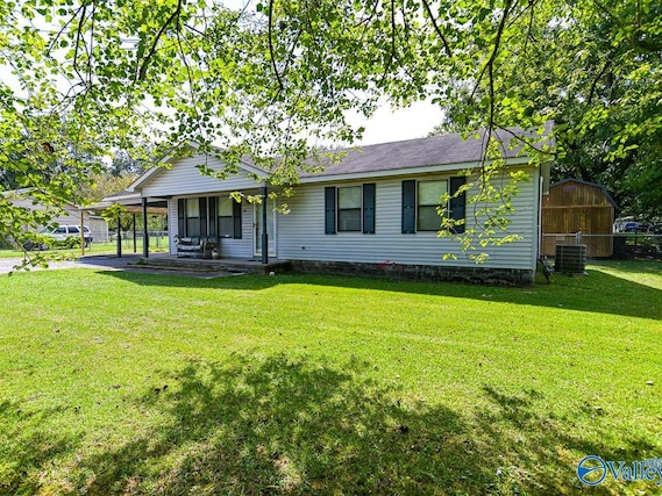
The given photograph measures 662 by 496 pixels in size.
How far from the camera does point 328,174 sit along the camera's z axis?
10.00 meters

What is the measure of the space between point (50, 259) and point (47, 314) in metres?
3.49

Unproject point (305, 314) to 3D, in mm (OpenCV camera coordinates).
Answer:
(-416, 1062, 5719)

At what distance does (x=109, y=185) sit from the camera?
35747 mm

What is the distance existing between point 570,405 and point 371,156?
8946 mm

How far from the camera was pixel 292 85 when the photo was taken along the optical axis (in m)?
4.63

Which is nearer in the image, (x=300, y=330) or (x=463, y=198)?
(x=300, y=330)

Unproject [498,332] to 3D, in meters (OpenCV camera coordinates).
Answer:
(2.19, 1.11, 4.78)

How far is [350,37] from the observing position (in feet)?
13.2

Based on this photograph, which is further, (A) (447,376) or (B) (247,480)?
(A) (447,376)

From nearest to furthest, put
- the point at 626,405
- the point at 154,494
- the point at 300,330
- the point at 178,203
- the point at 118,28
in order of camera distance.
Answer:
the point at 154,494 < the point at 626,405 < the point at 118,28 < the point at 300,330 < the point at 178,203

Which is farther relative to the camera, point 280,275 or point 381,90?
point 280,275

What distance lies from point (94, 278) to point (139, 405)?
817cm

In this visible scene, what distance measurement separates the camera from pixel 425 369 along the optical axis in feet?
11.6

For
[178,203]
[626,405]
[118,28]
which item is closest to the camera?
[626,405]

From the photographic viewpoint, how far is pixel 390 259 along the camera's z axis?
32.0ft

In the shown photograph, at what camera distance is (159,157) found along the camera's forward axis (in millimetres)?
4370

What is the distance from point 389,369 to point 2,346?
4.41 metres

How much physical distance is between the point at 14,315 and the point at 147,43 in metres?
4.87

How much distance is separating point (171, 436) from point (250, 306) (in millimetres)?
3873

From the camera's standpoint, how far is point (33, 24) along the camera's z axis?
3437 millimetres

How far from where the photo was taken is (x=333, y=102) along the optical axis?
4899mm

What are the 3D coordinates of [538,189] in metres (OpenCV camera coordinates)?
(4.71, -1.33, 8.34)
